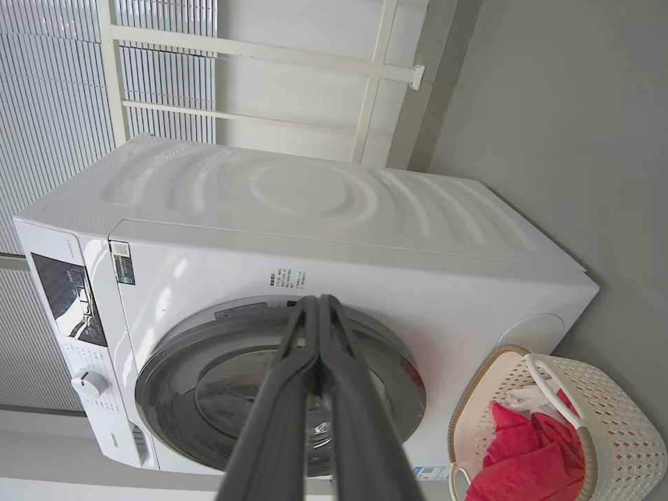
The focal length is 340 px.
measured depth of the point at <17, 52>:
102.9 cm.
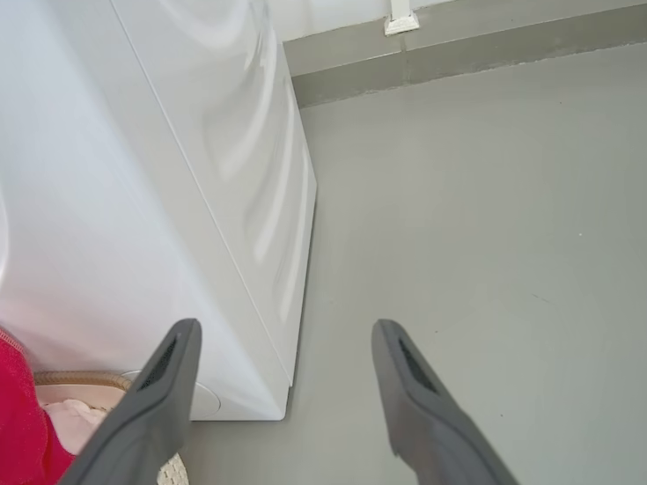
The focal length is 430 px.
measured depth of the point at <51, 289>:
29.3 cm.
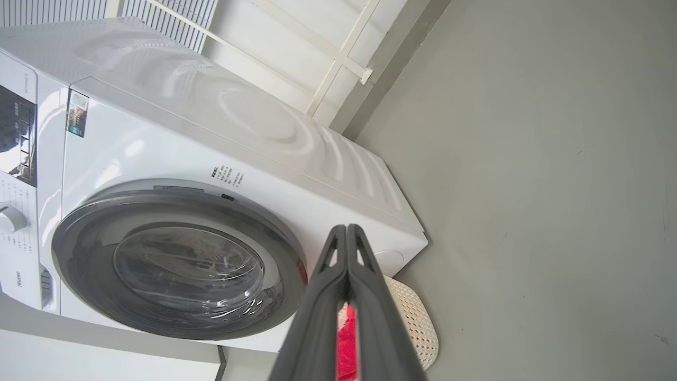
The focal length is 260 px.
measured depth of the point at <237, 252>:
54.7 cm.
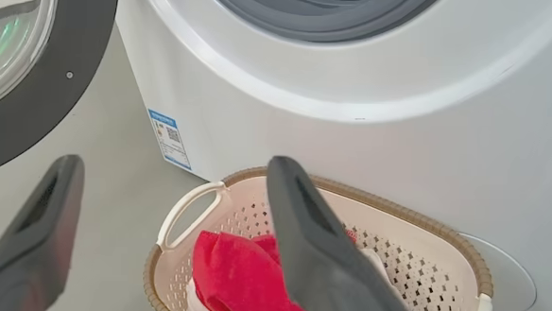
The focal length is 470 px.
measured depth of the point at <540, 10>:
33.0 cm.
